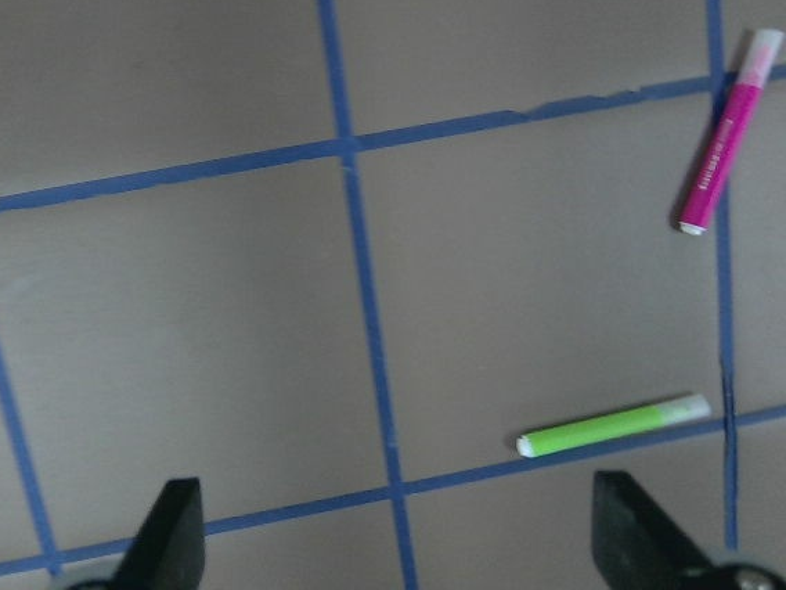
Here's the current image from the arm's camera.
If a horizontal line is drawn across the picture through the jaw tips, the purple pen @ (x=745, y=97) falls above it.
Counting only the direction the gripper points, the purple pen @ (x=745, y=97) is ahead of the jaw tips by 258 mm.
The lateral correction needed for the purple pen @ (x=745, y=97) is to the right.
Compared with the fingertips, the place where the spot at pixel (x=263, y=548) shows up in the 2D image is lower.
